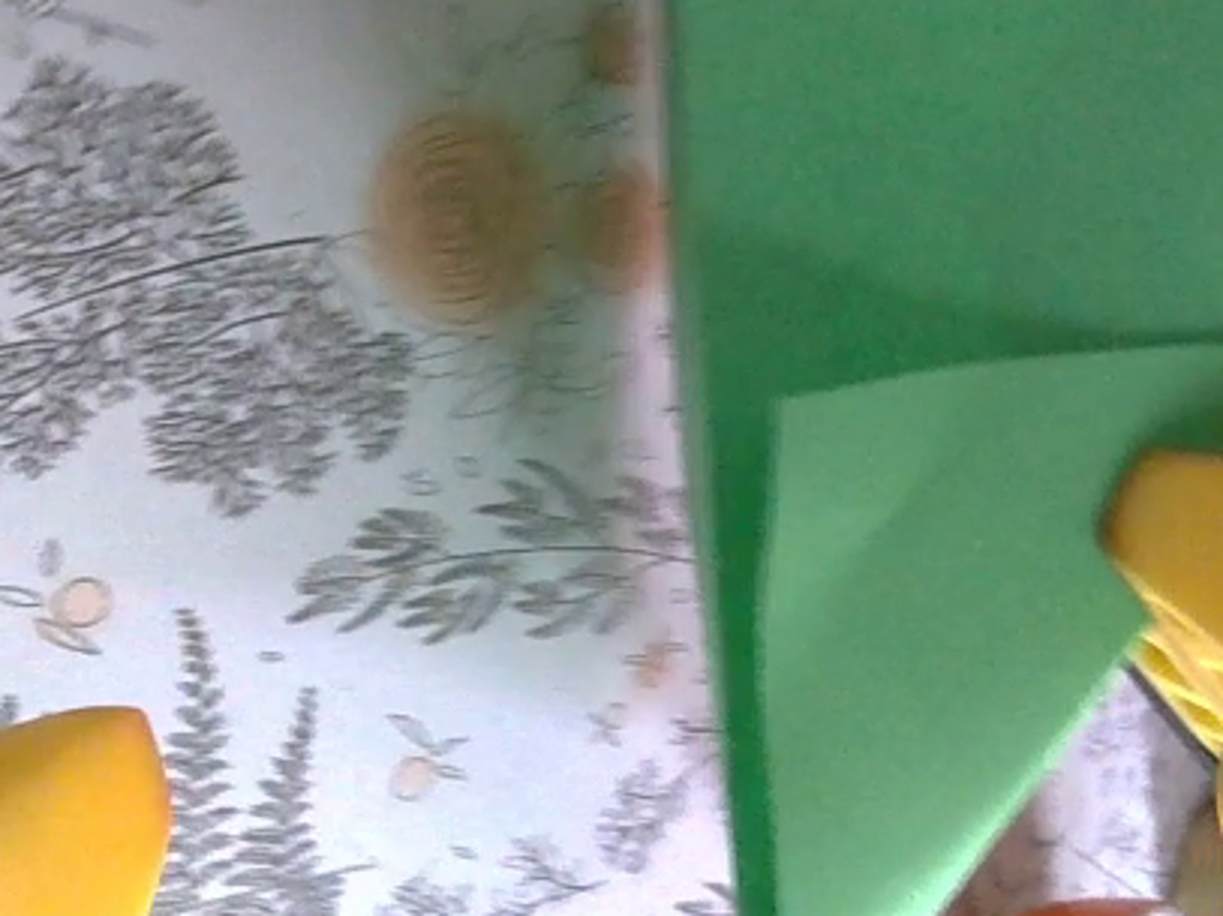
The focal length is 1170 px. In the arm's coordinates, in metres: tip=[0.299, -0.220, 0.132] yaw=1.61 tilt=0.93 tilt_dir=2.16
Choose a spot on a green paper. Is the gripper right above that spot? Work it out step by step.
Green paper: at (1029, 187)
Going straight down, the gripper lands at: (88, 558)
Error right in the image: about 0.074 m
Error up in the image: about 0.051 m
Image right, in the arm's axes = (cos(yaw), sin(yaw)) = (cos(1.61), sin(1.61)) = (-0.039, 0.999)
Image up, in the arm's axes = (-sin(yaw), cos(yaw)) = (-0.999, -0.039)
Move = error right * image right + error up * image up = 0.074 * (-0.039, 0.999) + 0.051 * (-0.999, -0.039) = (-0.054, 0.072) m
Target = tip + move = (0.299, -0.220) + (-0.054, 0.072) = (0.245, -0.148) m
Distance to move = sqrt((-0.054)^2 + 0.072^2) = 0.090 m
Lined up (within 0.02 m)? 0.090 >= 0.02, so no
